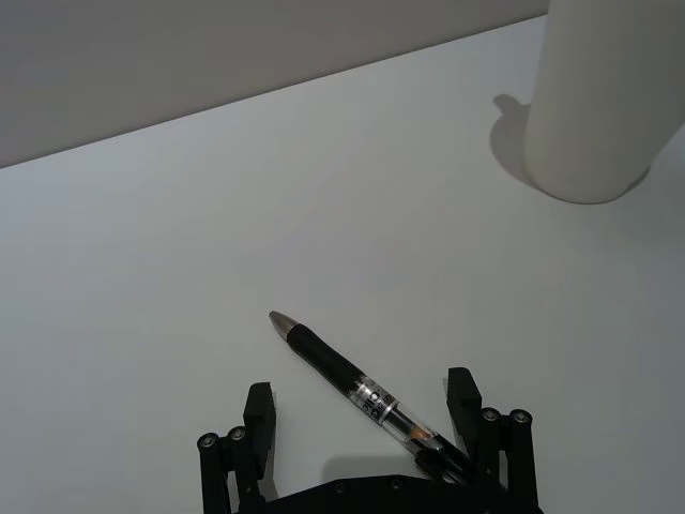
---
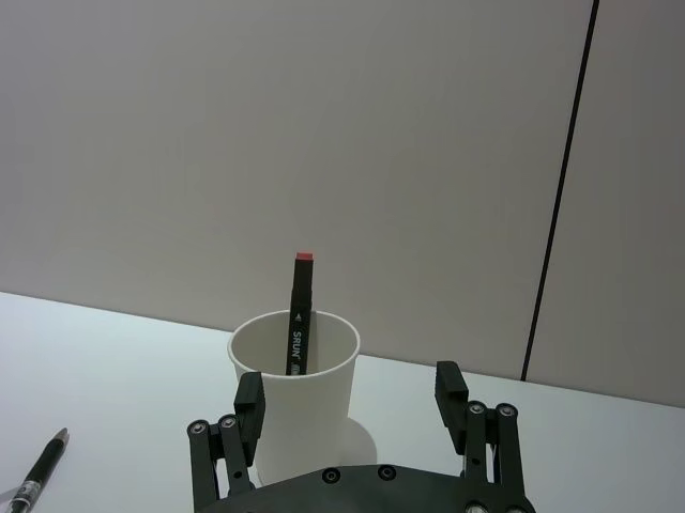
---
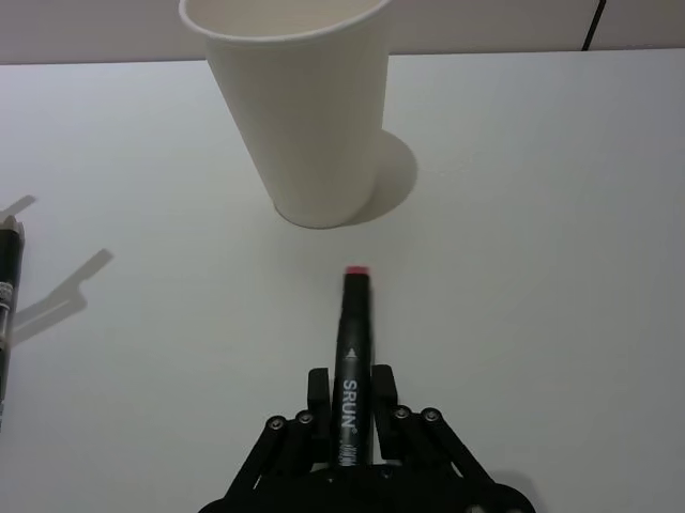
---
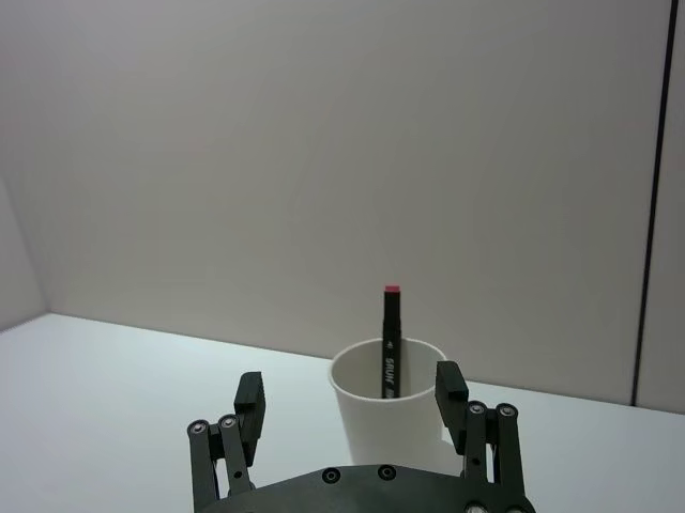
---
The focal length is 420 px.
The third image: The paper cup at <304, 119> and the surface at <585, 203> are 17 cm apart.
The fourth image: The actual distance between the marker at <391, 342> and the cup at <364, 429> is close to 7 cm.
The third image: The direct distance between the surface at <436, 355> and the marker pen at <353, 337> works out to 4 cm.
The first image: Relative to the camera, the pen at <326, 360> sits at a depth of 17 cm.
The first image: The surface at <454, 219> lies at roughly 22 cm from the camera.
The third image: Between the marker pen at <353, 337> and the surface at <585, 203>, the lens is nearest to the marker pen at <353, 337>.
